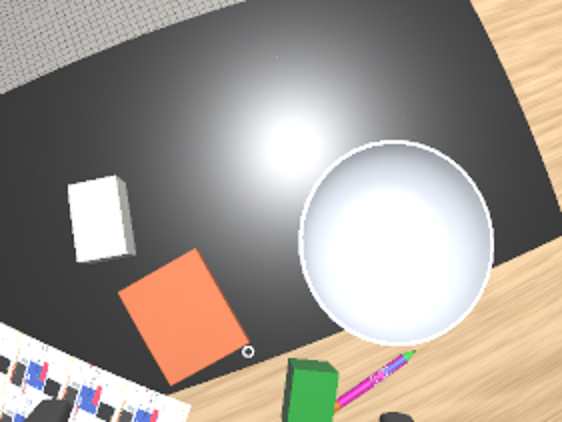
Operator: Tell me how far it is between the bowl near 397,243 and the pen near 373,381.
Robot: That's roughly 12.4 cm.
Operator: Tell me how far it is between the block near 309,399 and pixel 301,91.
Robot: That's roughly 27.0 cm.
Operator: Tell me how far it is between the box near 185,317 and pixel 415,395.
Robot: That's roughly 22.0 cm.
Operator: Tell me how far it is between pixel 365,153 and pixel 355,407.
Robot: That's roughly 22.3 cm.
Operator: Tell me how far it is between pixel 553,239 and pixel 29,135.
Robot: That's roughly 52.3 cm.
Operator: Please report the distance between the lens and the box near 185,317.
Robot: Around 39.3 cm.
